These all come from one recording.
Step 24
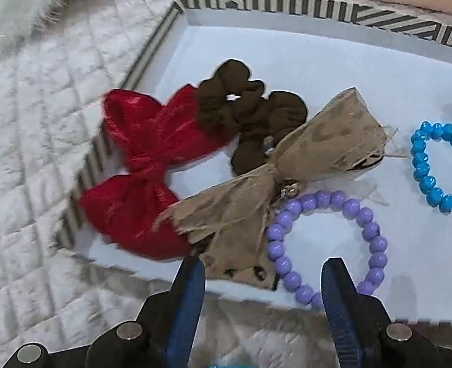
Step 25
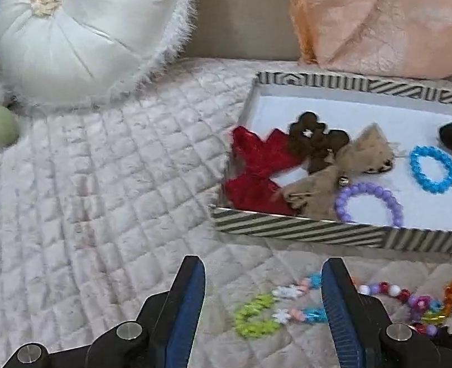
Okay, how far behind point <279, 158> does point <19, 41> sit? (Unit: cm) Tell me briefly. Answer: That's about 10.4 centimeters.
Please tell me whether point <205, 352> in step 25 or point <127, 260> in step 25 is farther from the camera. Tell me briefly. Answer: Point <127, 260> in step 25, I'd say.
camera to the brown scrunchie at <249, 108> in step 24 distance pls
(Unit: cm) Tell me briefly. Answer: It's about 18.6 centimeters away.
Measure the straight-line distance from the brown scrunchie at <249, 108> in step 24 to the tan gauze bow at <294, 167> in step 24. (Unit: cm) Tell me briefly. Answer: Close to 4.2 centimeters.
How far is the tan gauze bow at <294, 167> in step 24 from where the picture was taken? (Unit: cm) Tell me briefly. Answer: 16.9 centimeters.
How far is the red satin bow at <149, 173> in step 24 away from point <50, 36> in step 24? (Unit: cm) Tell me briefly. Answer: Roughly 25.3 centimeters.
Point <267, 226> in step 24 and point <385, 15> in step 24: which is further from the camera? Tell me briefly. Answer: Point <385, 15> in step 24 is further.
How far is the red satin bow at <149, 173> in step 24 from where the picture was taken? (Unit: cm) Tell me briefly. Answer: Close to 18.9 centimeters.
